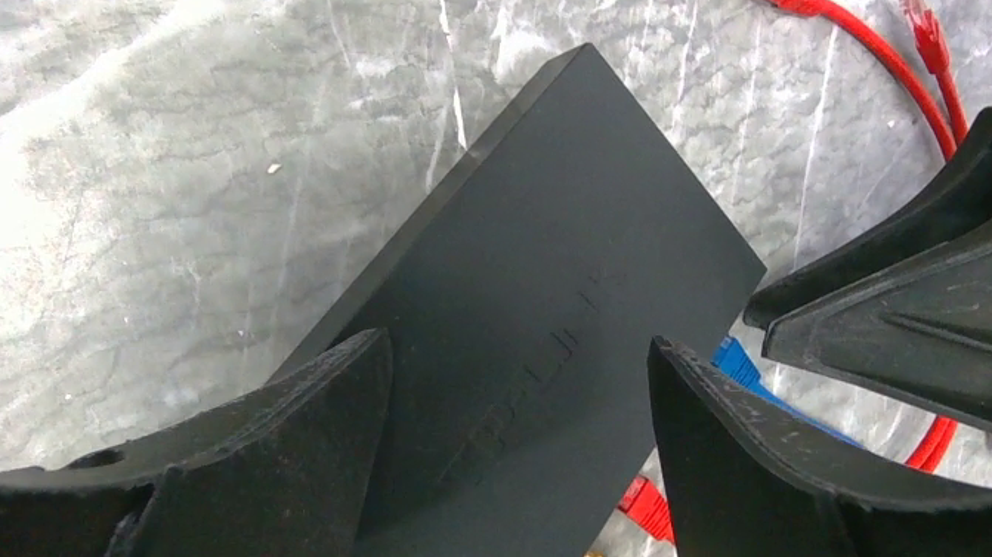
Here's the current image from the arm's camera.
Laterally, the red plug at <642, 504> lies away from the gripper tips by 0.040 m to the right.
The camera is separated from the red plug at <642, 504> by 0.218 m.
